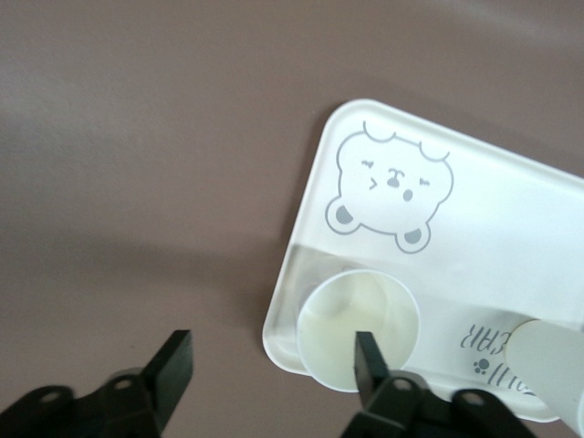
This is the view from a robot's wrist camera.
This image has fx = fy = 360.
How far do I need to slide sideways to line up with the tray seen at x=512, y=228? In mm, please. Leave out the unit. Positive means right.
+201

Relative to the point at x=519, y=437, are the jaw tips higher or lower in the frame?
higher

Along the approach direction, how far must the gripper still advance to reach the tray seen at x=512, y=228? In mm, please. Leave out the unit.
149

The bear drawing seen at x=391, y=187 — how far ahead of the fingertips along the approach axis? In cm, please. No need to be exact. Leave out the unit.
13

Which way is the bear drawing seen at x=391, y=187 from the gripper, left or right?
right

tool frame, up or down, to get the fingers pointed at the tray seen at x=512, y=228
up

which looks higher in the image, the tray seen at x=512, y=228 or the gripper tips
the tray seen at x=512, y=228

